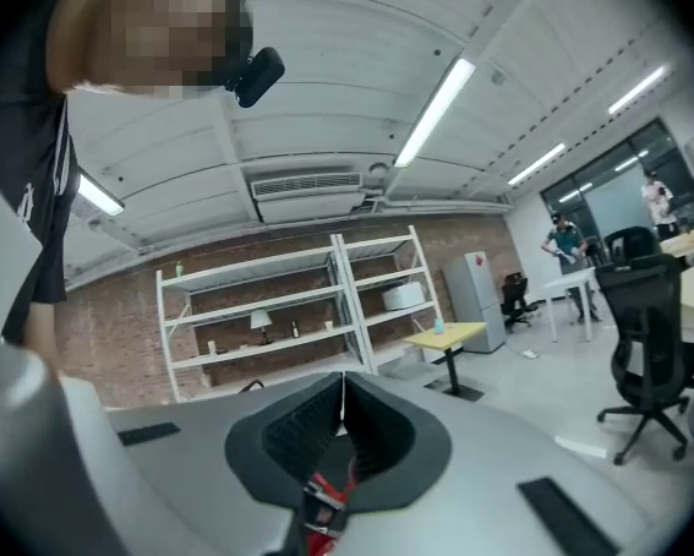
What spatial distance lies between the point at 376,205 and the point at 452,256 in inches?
70.34

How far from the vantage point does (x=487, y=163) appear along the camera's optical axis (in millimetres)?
2500

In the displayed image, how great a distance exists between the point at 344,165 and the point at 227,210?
1721 millimetres

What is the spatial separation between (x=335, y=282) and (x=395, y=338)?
120.3 cm

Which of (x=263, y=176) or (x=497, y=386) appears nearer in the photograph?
(x=497, y=386)

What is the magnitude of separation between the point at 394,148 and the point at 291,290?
227.5cm

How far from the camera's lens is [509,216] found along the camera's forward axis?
12.867 feet

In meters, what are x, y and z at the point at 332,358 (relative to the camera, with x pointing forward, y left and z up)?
(2.203, 0.183, -1.014)

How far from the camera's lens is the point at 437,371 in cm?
199.6

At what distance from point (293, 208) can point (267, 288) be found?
1.098 m

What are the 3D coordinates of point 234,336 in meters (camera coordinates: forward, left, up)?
(2.086, 1.453, -0.747)

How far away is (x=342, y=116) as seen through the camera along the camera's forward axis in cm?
146.1

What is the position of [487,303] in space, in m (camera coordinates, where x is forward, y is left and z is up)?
(2.409, -2.148, -0.371)

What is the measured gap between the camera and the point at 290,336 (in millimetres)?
2252

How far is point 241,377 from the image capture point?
1.974 metres

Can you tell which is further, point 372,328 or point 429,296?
point 429,296

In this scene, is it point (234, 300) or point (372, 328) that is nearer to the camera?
point (234, 300)

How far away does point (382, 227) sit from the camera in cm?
298.1

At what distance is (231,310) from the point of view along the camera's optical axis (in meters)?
1.578

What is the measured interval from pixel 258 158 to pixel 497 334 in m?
3.980

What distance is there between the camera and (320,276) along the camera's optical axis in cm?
253.4
